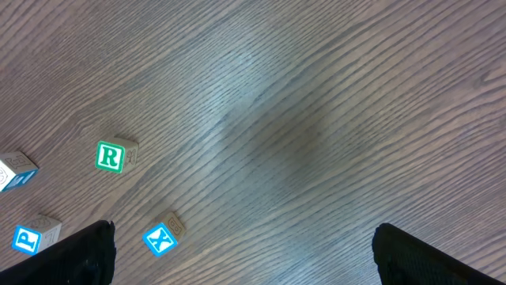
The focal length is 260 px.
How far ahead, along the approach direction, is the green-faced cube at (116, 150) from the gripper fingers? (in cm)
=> 16.6 centimeters
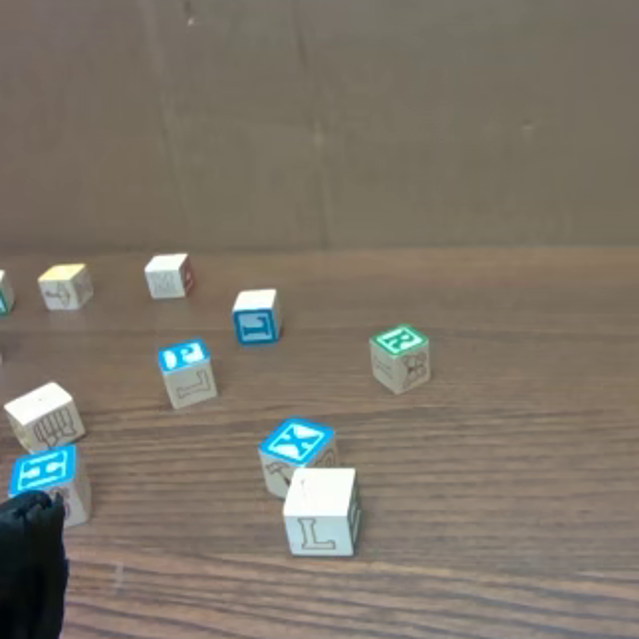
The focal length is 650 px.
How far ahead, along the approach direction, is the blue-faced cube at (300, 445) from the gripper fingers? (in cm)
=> 19.9 centimeters
